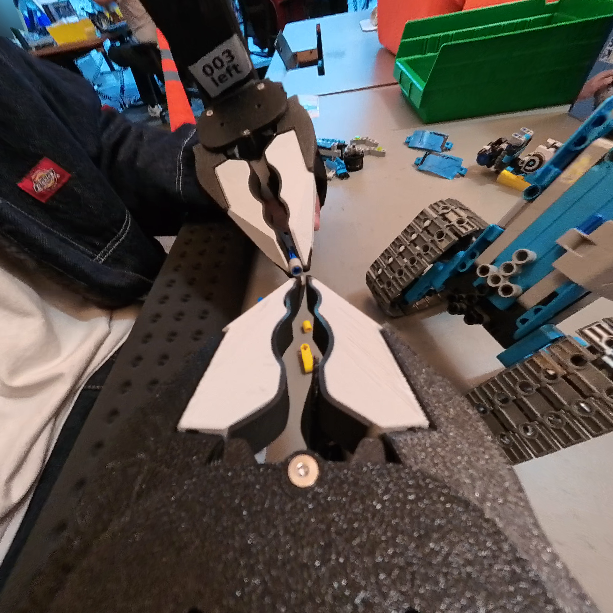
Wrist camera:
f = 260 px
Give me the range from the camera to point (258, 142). 7.5 inches
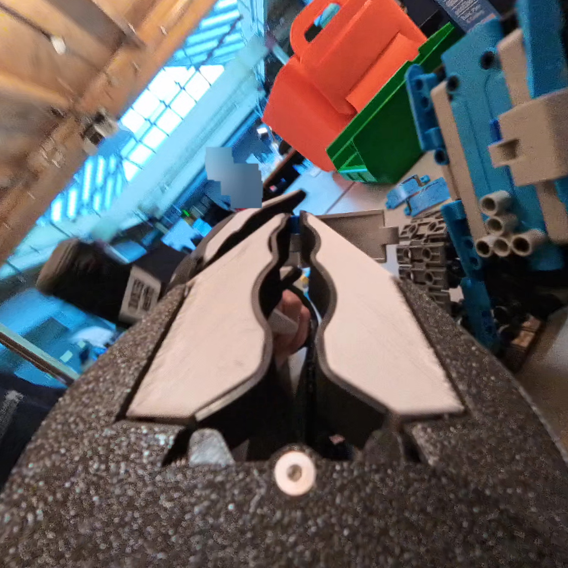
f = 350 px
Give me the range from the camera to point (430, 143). 5.5 inches
